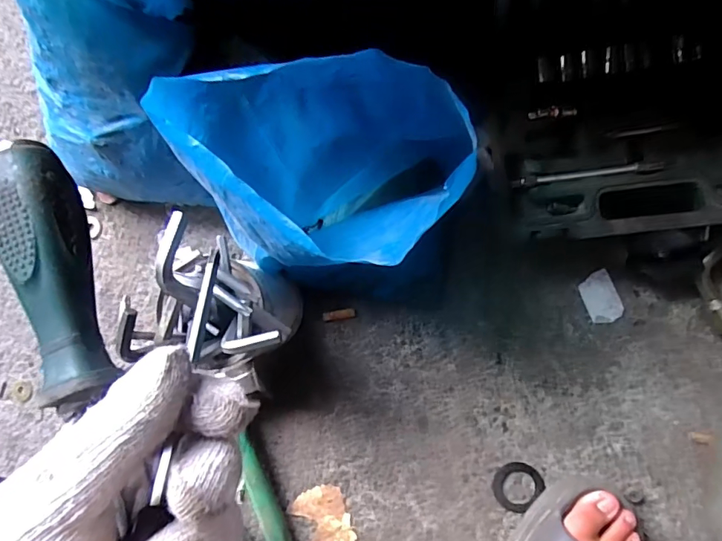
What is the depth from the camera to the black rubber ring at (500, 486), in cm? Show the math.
Edges: (532, 466), (499, 504)
Actual size parallel to the image plane ≈ 5.5 cm
Size in pixels = √((532 − 499)² + (504 − 466)²) = 50 px
Focal length ≈ 490 px
Distance = focal length × actual size ÷ size in pixels = 490 × 5.5 ÷ 50 = 53.9 cm
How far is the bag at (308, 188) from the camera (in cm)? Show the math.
Edges: (161, 137), (477, 137)
Actual size parallel to the image plane ≈ 29.5 cm
Size in pixels = 477 − 161 = 316 px
Distance = focal length × actual size ÷ size in pixels = 490 × 29.5 ÷ 316 = 45.7 cm
